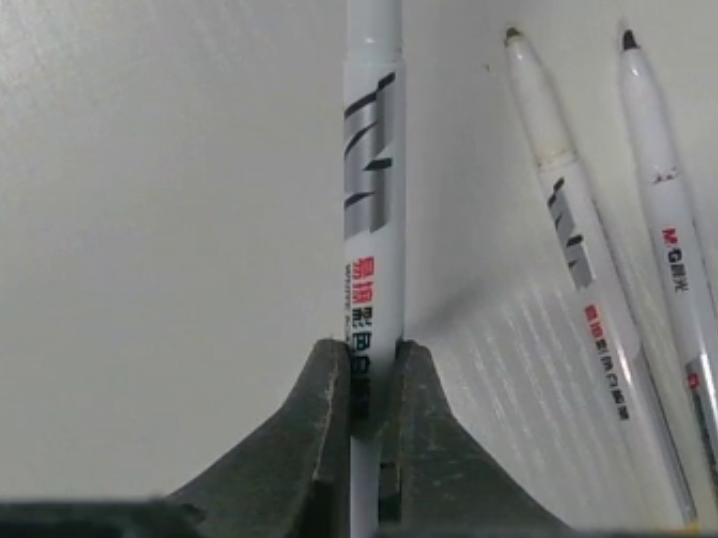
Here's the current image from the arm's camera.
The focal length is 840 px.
Range to pixel (392, 376)? Use centimeters. No need to be exact.

12

I need the actual distance from pixel (308, 56) to pixel (674, 438), not the on-screen one. Use centimeters. No need to be exact.

12

For this image, determine the depth of pixel (302, 297). Use centimeters. No need to be exact.

19

How far is pixel (204, 378) from where the picture was taken? Use centimeters. No need to be exact.

19

What's the distance between pixel (392, 376) and pixel (204, 378)? Use centimeters. No need to be exact.

8

Please tell me the depth of pixel (308, 56) as seen from the camera. Use centimeters. No need to be exact.

18

Is the camera more than 31 centimetres away from pixel (674, 438)?

no

Compute the depth of pixel (629, 13) in camera coordinates. Use centimeters. No need to be exact.

18

